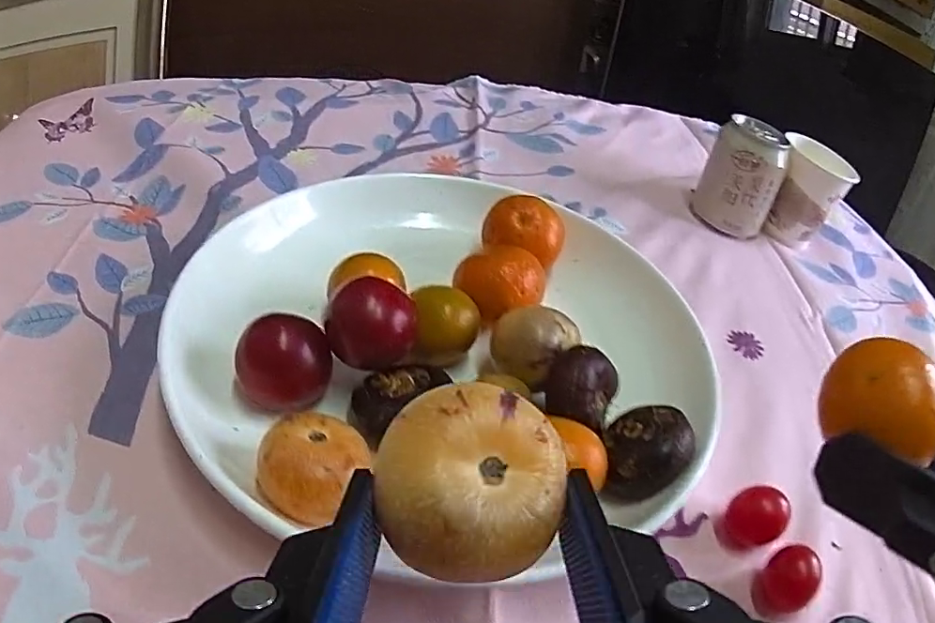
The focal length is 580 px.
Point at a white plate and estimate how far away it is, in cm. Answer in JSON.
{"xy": [627, 290], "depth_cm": 31.5}
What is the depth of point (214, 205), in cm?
33.8
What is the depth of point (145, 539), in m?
0.188
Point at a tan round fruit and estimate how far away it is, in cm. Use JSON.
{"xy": [472, 482], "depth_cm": 10.5}
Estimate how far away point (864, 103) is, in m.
1.071
